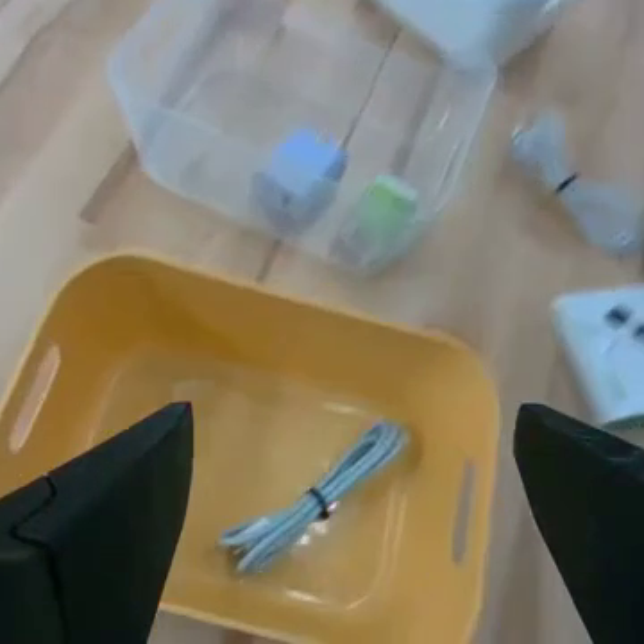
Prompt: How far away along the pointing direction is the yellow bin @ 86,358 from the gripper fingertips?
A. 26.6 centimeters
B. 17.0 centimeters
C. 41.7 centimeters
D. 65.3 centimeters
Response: B

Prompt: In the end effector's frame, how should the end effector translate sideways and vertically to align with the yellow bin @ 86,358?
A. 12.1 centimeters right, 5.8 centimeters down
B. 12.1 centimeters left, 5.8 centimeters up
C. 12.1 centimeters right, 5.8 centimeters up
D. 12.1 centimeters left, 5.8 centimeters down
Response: D

